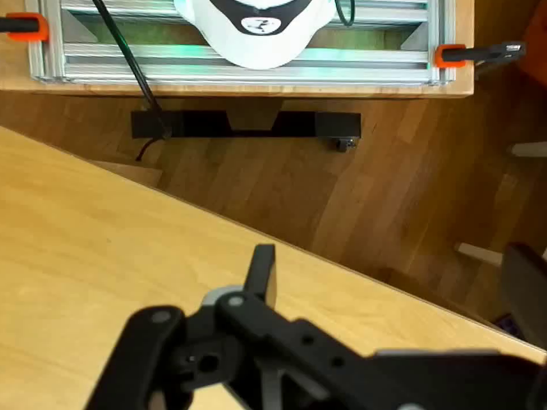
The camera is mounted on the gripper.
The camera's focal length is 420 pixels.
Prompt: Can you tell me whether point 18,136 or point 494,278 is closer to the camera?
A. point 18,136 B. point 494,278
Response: A. point 18,136

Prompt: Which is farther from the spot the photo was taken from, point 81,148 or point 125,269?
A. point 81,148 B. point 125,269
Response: A. point 81,148

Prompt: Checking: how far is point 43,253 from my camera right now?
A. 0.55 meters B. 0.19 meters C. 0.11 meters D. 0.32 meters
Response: A. 0.55 meters

